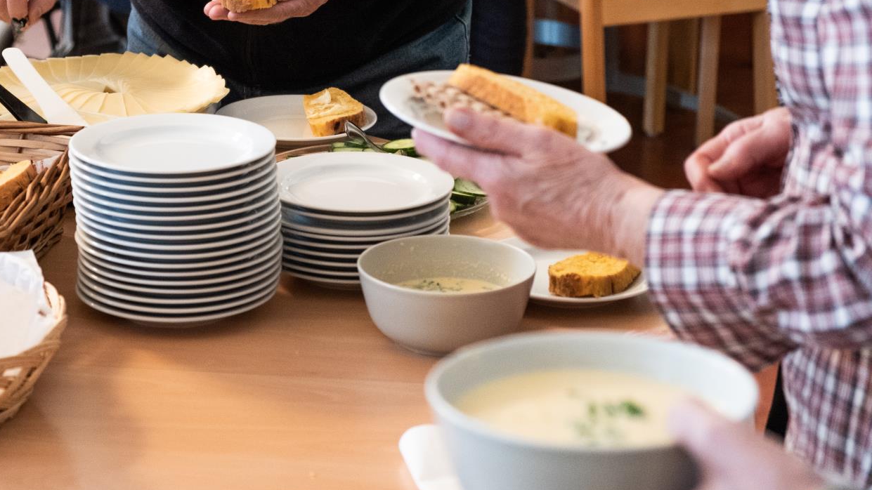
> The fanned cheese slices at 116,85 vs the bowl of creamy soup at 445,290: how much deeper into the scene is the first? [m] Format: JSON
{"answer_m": 0.45}
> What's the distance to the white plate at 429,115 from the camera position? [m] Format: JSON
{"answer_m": 1.35}
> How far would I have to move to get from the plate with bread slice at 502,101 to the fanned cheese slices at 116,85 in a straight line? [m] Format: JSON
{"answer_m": 0.75}
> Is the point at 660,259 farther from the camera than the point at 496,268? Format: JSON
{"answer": false}
